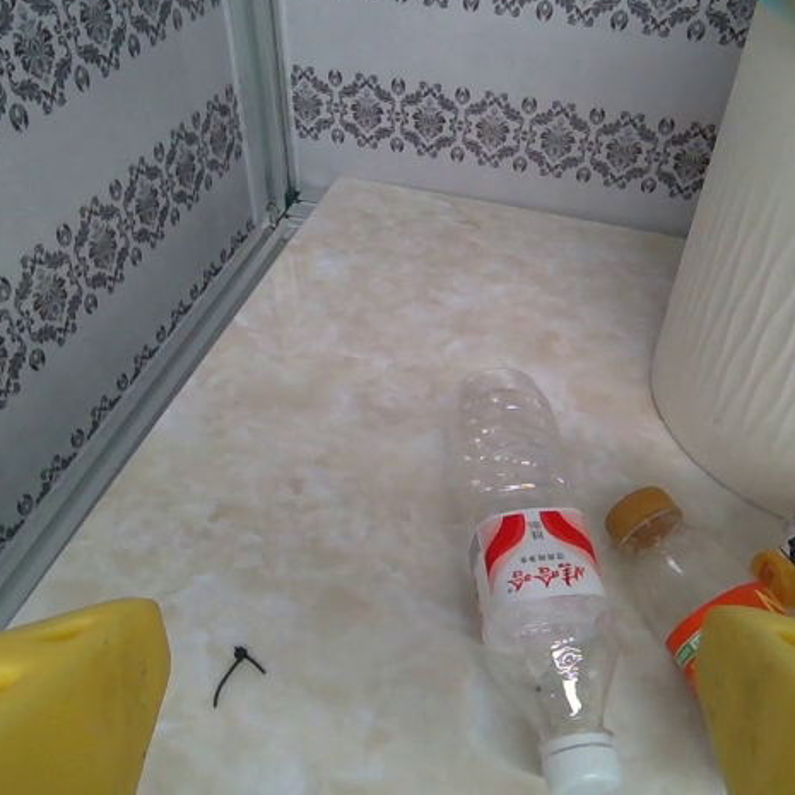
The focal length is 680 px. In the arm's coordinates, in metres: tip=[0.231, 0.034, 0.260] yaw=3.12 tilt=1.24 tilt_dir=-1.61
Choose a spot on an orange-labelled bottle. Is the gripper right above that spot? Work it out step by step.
Orange-labelled bottle: pixel (672, 571)
Going straight down, the gripper lands: below the image
Offset right in the image ≈ 0.140 m
Offset up in the image ≈ 0.140 m
Image right, in the arm's axes = (cos(yaw), sin(yaw)) = (cos(3.12), sin(3.12)) = (-1.000, 0.022)
Image up, in the arm's axes = (-sin(yaw), cos(yaw)) = (-0.022, -1.000)
Move = offset right · image right + offset up · image up = 0.140 · (-1.000, 0.022) + 0.140 · (-0.022, -1.000) = (-0.143, -0.137) m
New position = tip + move = (0.231, 0.034) + (-0.143, -0.137) = (0.088, -0.103) m
Distance to move = √((-0.143)² + (-0.137)²) = 0.198 m
Lined up (within 0.02 m)? 0.198 ≥ 0.02, so no
